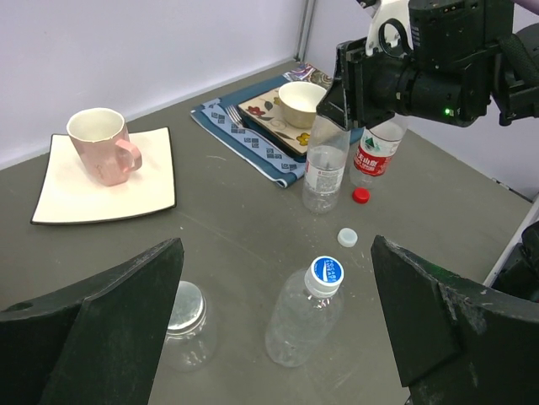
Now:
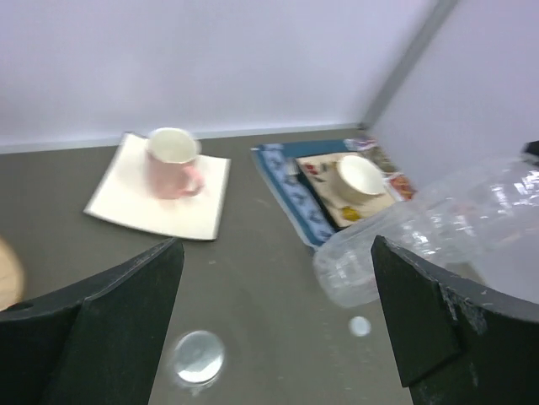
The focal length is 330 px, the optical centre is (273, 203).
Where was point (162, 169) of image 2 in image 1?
[95, 153]
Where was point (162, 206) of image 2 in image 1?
[114, 192]
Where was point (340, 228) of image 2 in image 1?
[302, 154]
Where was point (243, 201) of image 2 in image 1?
[197, 162]
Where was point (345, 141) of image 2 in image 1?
[285, 75]
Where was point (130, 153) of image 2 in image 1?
[63, 153]
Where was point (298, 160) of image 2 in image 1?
[240, 106]
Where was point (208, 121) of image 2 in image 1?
[137, 99]
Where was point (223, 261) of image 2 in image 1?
[193, 222]
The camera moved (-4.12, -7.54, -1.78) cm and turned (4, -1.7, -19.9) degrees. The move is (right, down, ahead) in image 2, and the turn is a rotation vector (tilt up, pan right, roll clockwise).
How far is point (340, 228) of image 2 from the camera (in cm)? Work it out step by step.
Same point in image 1: (302, 154)
Lens distortion: small
Without the rotation = (302, 154) rotated by (-4, 1.7, 19.9) degrees = (322, 191)
Shift in y = 191 - 228 = -37 px
Pixels from centre = 191 - 203 = -12 px
Depth = (focal length * move down - pixels from centre * move ahead) / shift = (330 * (-7.54) - (-12) * (-1.78)) / (-37) = (-2488.2 - 21.36) / (-37) = -2509.56 / (-37) = 67.8 cm
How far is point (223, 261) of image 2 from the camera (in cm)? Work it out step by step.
Same point in image 1: (193, 222)
Lens distortion: small
Without the rotation = (193, 222) rotated by (-4, 1.7, 19.9) degrees = (197, 218)
Shift in y = 218 - 261 = -43 px
Pixels from centre = 218 - 203 = 15 px
Depth = (focal length * move down - pixels from centre * move ahead) / shift = (330 * (-7.54) - 15 * (-1.78)) / (-43) = (-2488.2 - (-26.7)) / (-43) = -2461.5 / (-43) = 57.2 cm
